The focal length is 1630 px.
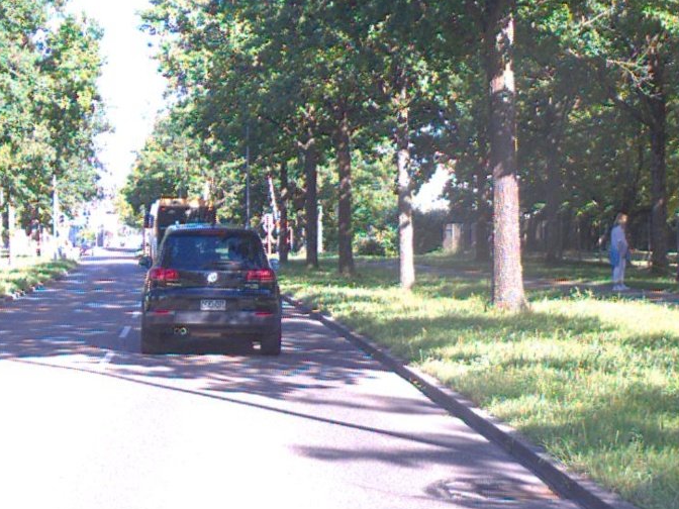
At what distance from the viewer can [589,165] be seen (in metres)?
69.1

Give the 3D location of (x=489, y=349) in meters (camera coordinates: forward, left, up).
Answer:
(18.73, -1.71, -1.04)

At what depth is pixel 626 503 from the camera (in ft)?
29.8

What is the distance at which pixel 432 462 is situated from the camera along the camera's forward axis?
1146cm

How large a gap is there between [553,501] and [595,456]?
0.67 meters

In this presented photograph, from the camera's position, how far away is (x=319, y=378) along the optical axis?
18.1 meters

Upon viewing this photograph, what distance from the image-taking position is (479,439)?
12677mm

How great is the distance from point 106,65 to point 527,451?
44.5 metres

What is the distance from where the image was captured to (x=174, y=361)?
65.6 ft

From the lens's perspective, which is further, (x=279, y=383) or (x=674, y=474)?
(x=279, y=383)

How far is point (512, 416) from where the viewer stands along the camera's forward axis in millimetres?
13037

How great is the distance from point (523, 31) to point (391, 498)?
1831 cm

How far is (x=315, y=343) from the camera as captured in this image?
938 inches

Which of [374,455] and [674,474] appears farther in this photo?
[374,455]

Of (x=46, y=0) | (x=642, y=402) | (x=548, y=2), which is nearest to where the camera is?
(x=642, y=402)

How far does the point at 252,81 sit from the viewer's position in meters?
52.8

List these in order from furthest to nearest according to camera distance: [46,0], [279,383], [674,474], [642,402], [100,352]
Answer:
1. [46,0]
2. [100,352]
3. [279,383]
4. [642,402]
5. [674,474]

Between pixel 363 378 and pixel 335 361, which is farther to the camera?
pixel 335 361

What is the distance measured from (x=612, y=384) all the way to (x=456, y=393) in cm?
151

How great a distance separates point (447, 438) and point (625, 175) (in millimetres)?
57128

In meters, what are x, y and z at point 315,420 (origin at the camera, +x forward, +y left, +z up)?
(13.78, 0.20, -1.34)

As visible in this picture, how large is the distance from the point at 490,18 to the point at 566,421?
1451 centimetres

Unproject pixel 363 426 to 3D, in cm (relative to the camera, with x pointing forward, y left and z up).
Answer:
(1340, -19, -135)
